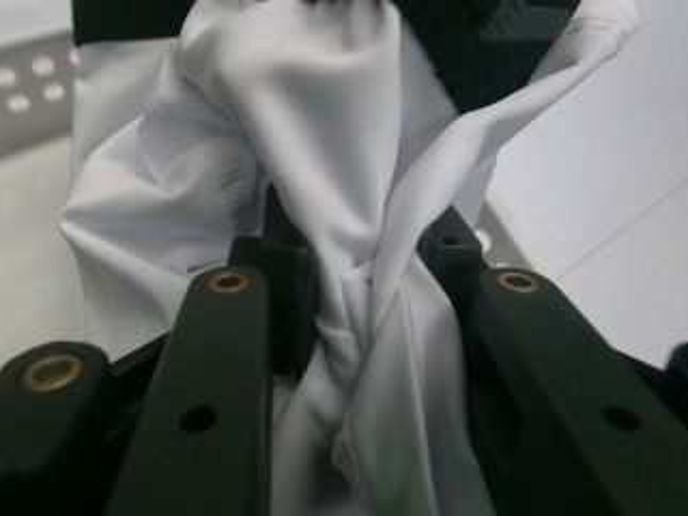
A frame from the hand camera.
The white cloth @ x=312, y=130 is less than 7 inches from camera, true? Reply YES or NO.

YES.

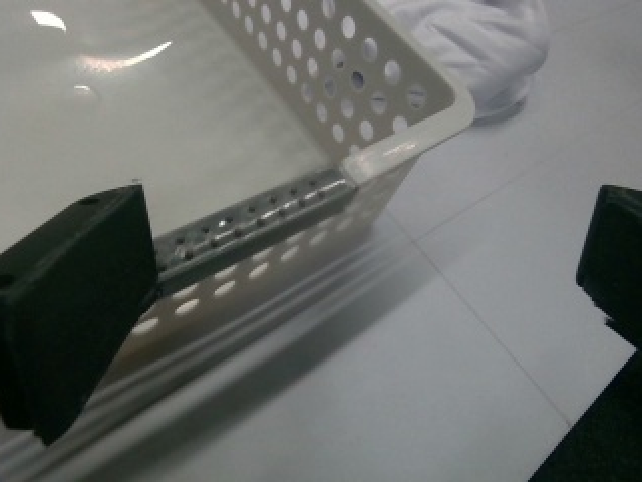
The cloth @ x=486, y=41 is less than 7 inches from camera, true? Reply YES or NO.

NO.

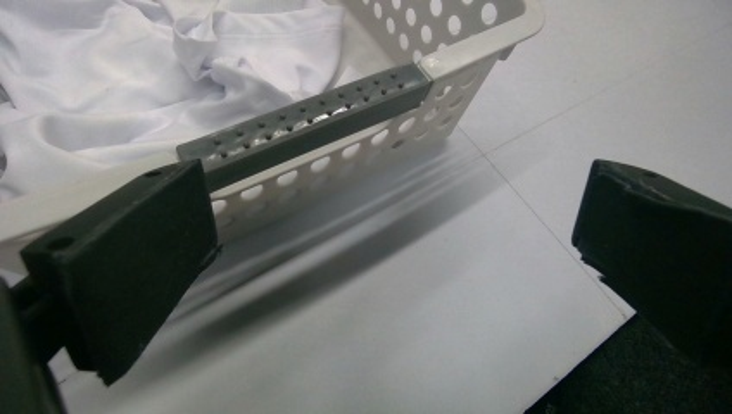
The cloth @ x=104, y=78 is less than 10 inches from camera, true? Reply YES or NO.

YES.

